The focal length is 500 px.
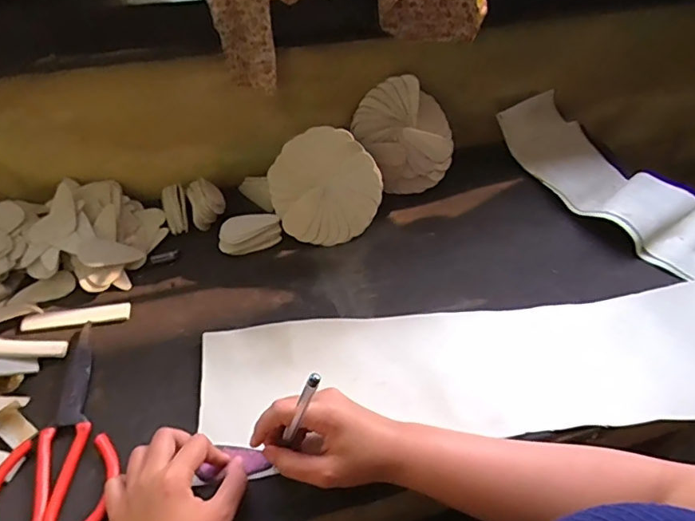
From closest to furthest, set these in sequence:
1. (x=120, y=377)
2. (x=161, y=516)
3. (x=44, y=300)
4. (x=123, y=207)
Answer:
(x=161, y=516) → (x=120, y=377) → (x=44, y=300) → (x=123, y=207)

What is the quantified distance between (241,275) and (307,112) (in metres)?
0.234

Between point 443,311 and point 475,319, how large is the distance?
0.035m

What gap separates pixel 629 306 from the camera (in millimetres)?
544

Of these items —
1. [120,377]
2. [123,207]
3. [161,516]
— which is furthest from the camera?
[123,207]

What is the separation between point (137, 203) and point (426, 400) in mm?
432

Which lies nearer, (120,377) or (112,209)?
(120,377)

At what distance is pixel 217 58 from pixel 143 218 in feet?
0.713

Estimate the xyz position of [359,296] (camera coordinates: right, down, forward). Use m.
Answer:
(0.014, 0.041, 0.576)

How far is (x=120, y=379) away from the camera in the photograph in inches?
19.27

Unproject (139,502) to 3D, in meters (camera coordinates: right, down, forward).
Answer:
(-0.155, 0.180, 0.377)

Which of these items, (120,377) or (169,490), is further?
(120,377)

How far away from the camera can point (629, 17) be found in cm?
71.3

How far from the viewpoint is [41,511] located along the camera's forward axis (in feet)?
1.310

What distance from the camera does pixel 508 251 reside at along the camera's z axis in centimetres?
62.6

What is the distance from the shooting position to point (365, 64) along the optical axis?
634mm

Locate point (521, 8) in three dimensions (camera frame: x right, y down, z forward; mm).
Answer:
(262, -380, 754)

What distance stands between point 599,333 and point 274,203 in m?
0.396

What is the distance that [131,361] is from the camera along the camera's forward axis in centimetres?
50.5

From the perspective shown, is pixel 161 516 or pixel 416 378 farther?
pixel 416 378

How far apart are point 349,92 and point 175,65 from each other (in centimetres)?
22.0

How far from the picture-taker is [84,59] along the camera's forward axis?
0.560 metres

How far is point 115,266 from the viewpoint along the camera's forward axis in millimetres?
569
